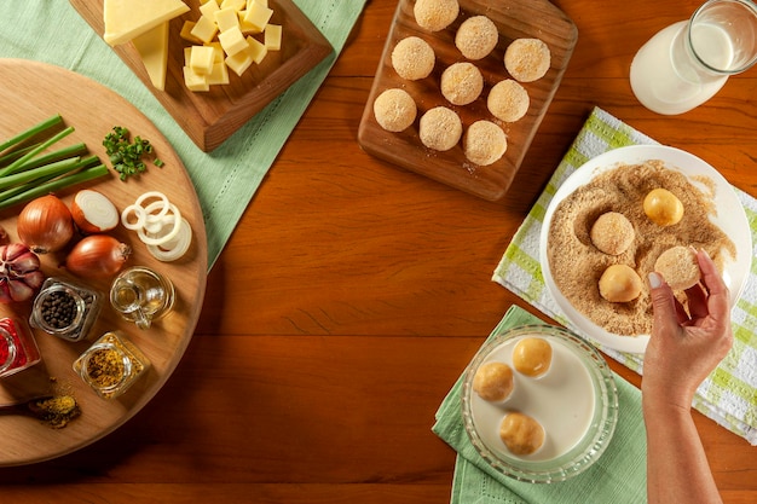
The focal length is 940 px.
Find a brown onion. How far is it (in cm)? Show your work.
Pixel: (97, 256)
Endpoints: (65, 262), (131, 250)
Span in pixels = sqrt((131 - 65)^2 + (262 - 250)^2) = 67 px
Actual span: about 6.9 cm
Distance = focal length * actual span / span in pixels = 940 * 6.9 / 67 = 96.8 cm
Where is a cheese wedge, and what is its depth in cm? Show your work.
Pixel: (154, 53)
Endpoints: (152, 28), (157, 88)
Span in pixels = sqrt((157 - 152)^2 + (88 - 28)^2) = 60 px
Actual span: about 6.4 cm
Distance = focal length * actual span / span in pixels = 940 * 6.4 / 60 = 100.3 cm
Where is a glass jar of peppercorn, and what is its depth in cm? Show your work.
Pixel: (65, 308)
Endpoints: (33, 307), (99, 310)
Span in pixels = sqrt((99 - 33)^2 + (310 - 307)^2) = 66 px
Actual span: about 6.8 cm
Distance = focal length * actual span / span in pixels = 940 * 6.8 / 66 = 96.8 cm
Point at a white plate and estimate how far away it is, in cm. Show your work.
Pixel: (692, 172)
Endpoints: (549, 290), (728, 184)
Span in pixels = sqrt((728 - 549)^2 + (290 - 184)^2) = 208 px
Actual span: about 22.1 cm
Distance = focal length * actual span / span in pixels = 940 * 22.1 / 208 = 99.9 cm
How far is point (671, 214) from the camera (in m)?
0.995
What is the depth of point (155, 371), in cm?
101.3
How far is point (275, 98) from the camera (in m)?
1.040
